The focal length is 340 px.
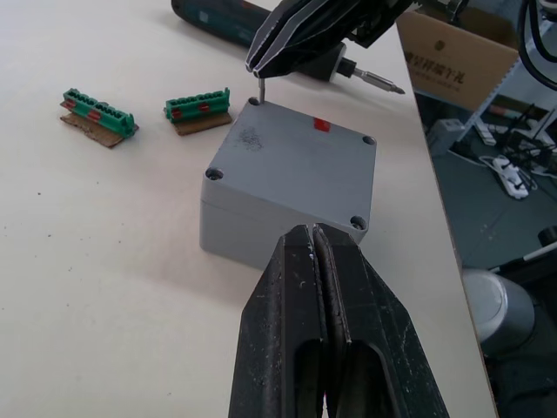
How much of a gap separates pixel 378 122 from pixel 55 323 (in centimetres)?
28.0

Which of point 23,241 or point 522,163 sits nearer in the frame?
point 23,241

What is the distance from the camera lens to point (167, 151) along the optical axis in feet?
0.760

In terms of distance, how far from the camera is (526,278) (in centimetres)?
38.0

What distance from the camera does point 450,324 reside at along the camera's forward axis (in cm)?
20.9

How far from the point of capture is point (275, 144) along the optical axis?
0.573 ft

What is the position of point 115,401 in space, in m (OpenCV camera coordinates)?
(-0.068, 0.080, 0.140)

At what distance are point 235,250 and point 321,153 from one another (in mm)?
68

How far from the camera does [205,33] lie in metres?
0.332

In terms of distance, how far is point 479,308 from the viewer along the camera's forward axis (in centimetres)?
33.5

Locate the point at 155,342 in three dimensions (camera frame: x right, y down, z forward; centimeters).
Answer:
(-5.7, 6.2, 15.7)

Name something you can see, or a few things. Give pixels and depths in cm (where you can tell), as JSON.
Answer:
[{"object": "screwdriver", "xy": [228, 19], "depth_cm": 30.8}, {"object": "lid", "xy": [291, 152], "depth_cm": 17.5}, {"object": "screw", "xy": [259, 87]}]

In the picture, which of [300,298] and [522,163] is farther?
[522,163]

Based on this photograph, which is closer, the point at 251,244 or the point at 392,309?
the point at 392,309

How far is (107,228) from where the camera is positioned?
0.610 ft

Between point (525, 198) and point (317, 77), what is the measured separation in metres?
1.483

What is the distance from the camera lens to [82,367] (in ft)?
0.475

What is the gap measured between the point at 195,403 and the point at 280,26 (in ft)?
0.604
